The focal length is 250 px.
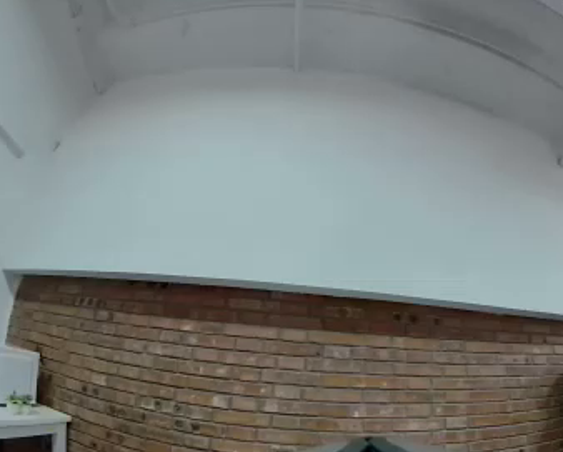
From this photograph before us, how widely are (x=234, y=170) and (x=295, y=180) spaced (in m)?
0.312

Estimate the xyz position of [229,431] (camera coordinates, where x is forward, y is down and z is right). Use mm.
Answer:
(783, 752, -258)

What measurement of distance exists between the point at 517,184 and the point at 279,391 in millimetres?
1785

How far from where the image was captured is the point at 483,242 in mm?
957

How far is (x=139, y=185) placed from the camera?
136.6 cm

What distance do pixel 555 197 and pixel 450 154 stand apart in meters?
0.859

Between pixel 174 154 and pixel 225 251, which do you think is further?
pixel 174 154

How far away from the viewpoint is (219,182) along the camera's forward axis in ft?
4.221

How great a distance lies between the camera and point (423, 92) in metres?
1.711

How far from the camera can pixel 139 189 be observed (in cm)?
135.1

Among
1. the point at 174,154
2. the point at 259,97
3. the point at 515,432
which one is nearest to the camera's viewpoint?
the point at 515,432

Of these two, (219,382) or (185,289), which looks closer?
(219,382)

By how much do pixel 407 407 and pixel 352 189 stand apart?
1.008 meters

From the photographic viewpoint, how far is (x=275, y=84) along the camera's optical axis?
5.830ft

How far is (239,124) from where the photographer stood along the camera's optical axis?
60.55 inches

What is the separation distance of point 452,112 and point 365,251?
1404 mm

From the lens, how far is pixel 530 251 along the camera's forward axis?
90.7 centimetres

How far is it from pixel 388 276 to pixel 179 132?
1431 mm

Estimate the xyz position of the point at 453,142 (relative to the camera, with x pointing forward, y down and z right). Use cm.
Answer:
(137.1, -59.4, 101.4)

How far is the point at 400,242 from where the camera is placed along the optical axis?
3.269 feet

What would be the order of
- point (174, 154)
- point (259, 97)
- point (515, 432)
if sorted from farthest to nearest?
point (259, 97), point (174, 154), point (515, 432)

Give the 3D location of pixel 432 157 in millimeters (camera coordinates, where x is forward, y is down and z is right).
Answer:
(1287, -435, 807)

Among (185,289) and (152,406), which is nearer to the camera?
(152,406)
